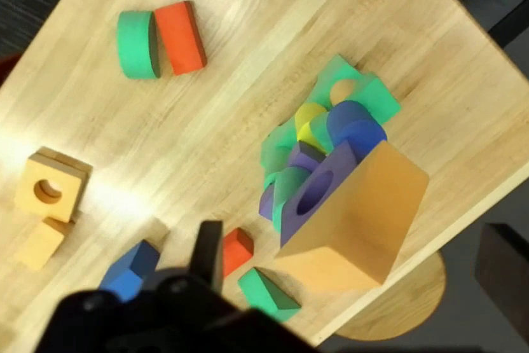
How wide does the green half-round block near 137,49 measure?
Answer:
0.044 m
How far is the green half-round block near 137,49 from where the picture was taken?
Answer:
0.533 m
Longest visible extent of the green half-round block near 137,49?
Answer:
0.075 m
